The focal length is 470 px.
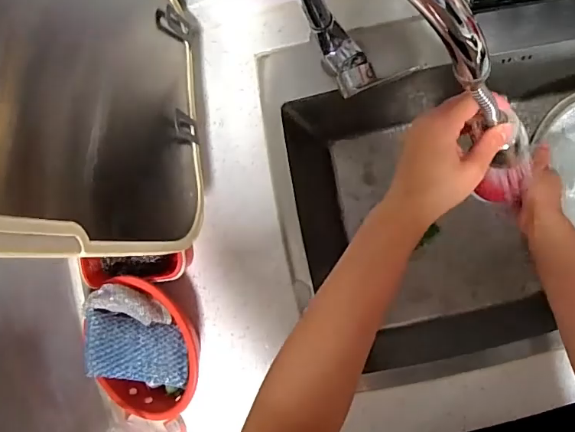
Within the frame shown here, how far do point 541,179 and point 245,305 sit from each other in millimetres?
389

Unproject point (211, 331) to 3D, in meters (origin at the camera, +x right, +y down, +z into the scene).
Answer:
(-0.106, 0.150, 0.605)

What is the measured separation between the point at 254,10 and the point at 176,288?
0.39 meters

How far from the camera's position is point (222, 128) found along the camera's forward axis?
2.021 feet

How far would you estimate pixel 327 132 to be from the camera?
726 millimetres

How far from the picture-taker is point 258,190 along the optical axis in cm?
59.8

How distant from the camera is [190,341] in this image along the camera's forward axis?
0.54m

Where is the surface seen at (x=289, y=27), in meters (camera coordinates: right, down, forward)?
(-0.007, -0.251, 0.609)

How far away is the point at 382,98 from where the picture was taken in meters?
0.65

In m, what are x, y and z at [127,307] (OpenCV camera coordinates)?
(-0.204, 0.113, 0.552)

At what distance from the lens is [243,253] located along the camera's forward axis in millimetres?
599

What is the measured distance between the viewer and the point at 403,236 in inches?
14.18

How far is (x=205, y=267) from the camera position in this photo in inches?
24.09

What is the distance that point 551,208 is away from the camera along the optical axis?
425 mm
